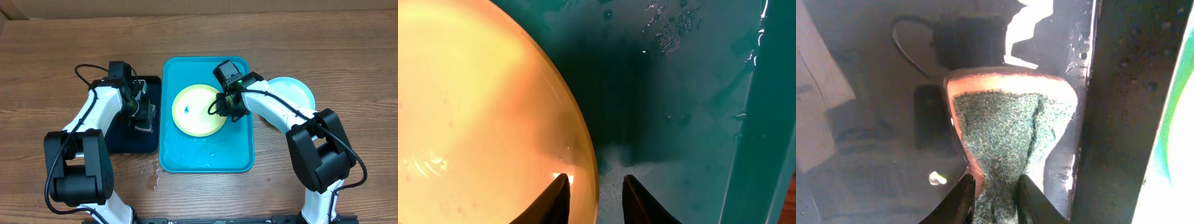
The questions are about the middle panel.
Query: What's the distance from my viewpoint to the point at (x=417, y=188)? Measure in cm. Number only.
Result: 12.6
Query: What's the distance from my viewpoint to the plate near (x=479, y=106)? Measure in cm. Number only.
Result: 10.5
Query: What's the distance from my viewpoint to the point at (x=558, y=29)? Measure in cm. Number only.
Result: 9.4
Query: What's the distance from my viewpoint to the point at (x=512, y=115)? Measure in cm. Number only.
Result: 10.4
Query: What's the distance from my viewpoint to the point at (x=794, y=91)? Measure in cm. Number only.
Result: 7.8
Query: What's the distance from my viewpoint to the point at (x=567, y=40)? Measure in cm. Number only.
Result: 9.4
